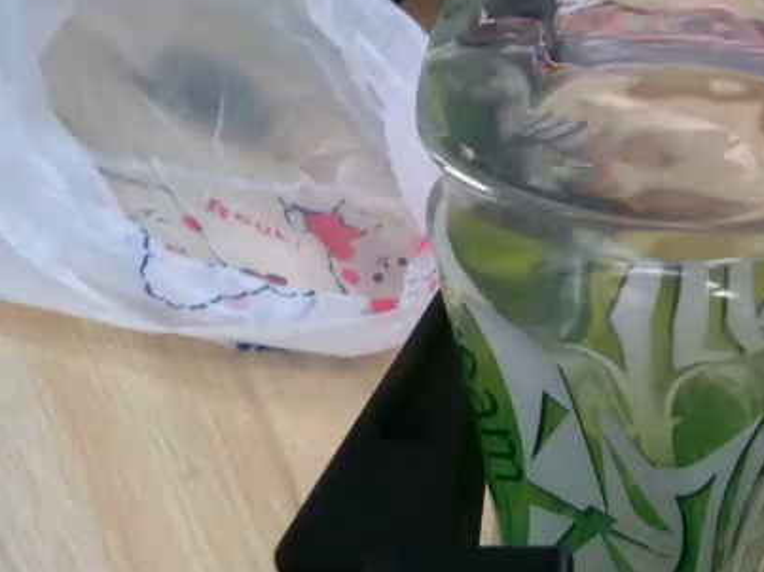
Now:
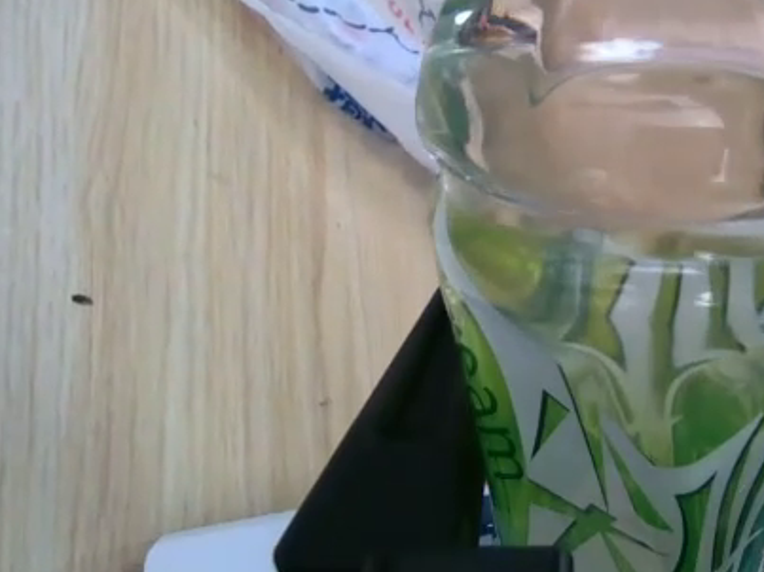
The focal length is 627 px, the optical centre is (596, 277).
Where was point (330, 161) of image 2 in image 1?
[267, 402]
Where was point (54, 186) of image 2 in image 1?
[84, 563]
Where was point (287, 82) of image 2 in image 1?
[206, 361]
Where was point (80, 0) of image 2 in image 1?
[35, 411]
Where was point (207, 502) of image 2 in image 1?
out of view
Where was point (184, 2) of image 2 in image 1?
[104, 354]
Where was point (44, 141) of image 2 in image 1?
[62, 535]
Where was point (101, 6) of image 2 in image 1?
[50, 404]
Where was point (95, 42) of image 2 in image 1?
[60, 435]
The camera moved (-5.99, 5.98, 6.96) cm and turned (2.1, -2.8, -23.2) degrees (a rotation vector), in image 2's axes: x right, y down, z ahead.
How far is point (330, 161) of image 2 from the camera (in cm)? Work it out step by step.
Same point in image 1: (267, 402)
Lens distortion: small
With the camera's turn undone = (267, 402) rotated by (-2.1, 2.8, 23.2) degrees = (277, 291)
Disparity in y = 291 − 161 = 130 px
Pixels from centre = 291 − 277 = 14 px
Depth = (focal length × move down − pixels from centre × move ahead) / disparity = (627 × 5.98 − 14 × 6.96) / 130 = (3749.46 − 97.44) / 130 = 3652.02 / 130 = 28.1 cm
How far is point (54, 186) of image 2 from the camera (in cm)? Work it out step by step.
Same point in image 1: (84, 563)
Lens distortion: small
With the camera's turn undone = (84, 563) rotated by (-2.1, 2.8, 23.2) degrees = (55, 364)
Disparity in y = 364 − 186 = 178 px
Pixels from centre = 364 − 277 = 87 px
Depth = (focal length × move down − pixels from centre × move ahead) / disparity = (627 × 5.98 − 87 × 6.96) / 178 = (3749.46 − 605.52) / 178 = 3143.94 / 178 = 17.7 cm
